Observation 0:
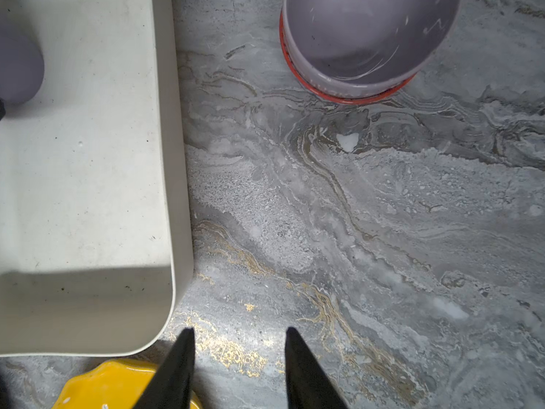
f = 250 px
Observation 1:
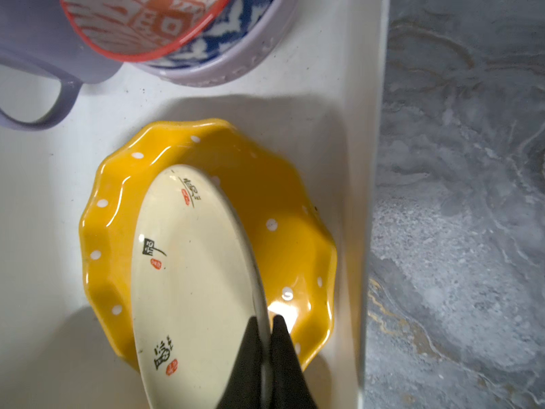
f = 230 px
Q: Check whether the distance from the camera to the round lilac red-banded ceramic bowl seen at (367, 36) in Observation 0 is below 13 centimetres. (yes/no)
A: No
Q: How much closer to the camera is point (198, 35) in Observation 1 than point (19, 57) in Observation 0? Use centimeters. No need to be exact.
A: 13
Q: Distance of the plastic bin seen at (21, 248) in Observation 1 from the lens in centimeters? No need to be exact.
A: 18
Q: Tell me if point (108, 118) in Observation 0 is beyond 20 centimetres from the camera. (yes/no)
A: Yes
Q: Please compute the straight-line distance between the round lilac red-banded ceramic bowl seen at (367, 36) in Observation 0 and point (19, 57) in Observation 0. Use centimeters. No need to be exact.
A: 33
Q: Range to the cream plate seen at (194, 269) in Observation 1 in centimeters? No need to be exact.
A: 14
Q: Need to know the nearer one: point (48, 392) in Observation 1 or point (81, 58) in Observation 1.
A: point (81, 58) in Observation 1
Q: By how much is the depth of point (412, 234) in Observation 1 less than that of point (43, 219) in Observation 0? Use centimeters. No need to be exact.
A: 10
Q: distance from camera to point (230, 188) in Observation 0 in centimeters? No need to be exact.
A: 26
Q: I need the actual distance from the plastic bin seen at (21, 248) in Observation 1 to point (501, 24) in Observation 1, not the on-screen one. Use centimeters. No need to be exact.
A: 36
